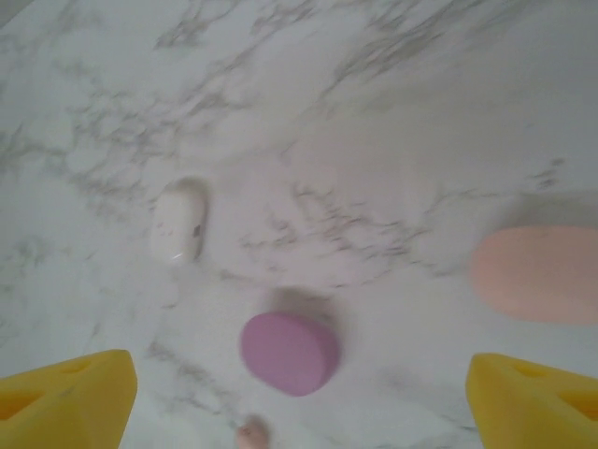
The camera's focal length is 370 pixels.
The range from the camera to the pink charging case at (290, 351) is 21 cm.
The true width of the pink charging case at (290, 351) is 6 cm.
